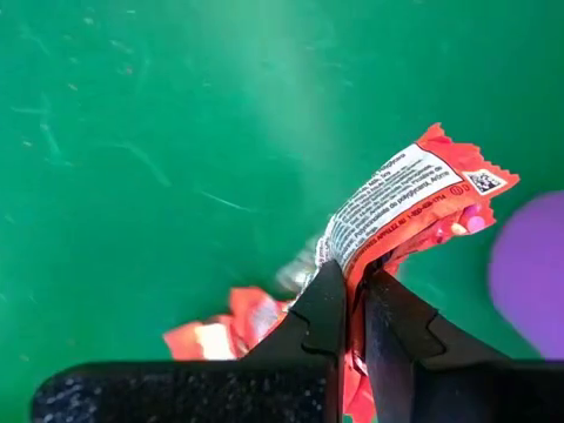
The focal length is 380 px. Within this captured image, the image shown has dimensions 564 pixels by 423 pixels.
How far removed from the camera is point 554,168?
28.2 centimetres

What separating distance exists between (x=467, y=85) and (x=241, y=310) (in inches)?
8.81

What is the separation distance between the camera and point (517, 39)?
0.260 m

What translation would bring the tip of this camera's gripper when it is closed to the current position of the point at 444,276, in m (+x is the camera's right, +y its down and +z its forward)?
(0.107, 0.031, 0.179)

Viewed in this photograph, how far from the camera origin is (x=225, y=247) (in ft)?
0.860

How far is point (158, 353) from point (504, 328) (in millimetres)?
276

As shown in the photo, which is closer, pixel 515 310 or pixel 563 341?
pixel 563 341

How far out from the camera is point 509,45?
0.853 ft

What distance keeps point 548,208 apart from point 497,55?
0.378ft

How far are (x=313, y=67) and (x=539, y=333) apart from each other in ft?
0.715

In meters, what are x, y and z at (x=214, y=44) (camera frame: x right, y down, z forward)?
(-0.041, -0.103, 0.238)

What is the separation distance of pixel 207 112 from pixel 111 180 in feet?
0.240

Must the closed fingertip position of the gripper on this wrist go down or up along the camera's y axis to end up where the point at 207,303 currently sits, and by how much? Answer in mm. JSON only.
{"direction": "down", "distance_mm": 44}

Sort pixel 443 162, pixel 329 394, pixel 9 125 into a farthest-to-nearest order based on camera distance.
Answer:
pixel 9 125, pixel 443 162, pixel 329 394

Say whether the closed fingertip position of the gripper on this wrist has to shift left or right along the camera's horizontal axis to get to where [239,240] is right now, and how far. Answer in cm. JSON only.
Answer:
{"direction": "left", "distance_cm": 4.9}

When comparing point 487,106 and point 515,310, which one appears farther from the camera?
point 487,106

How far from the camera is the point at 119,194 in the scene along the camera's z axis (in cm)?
24.8

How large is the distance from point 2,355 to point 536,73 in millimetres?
417

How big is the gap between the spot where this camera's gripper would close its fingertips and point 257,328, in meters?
0.163

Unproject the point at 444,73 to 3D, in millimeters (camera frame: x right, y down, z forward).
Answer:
(115, -97, 258)

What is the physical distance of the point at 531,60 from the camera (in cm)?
26.4

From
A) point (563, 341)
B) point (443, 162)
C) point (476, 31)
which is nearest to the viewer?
point (443, 162)

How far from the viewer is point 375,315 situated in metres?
0.079

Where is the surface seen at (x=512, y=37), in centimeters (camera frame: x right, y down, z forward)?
(16.7, -12.6, 25.9)

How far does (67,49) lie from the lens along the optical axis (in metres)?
0.230

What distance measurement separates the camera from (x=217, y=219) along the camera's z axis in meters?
0.258
